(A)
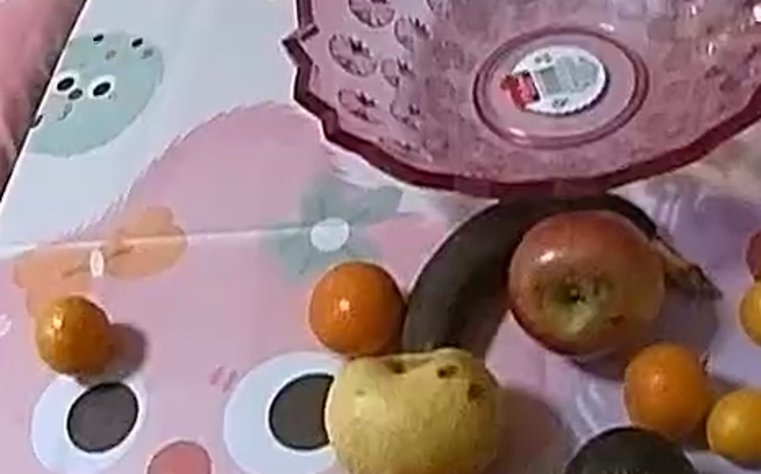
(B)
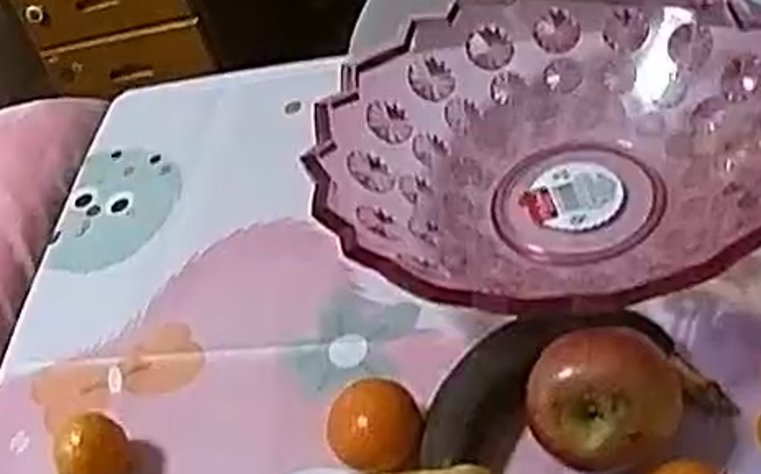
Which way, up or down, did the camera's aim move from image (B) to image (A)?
Down.
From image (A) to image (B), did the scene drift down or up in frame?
Down.
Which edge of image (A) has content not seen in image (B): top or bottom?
Bottom.
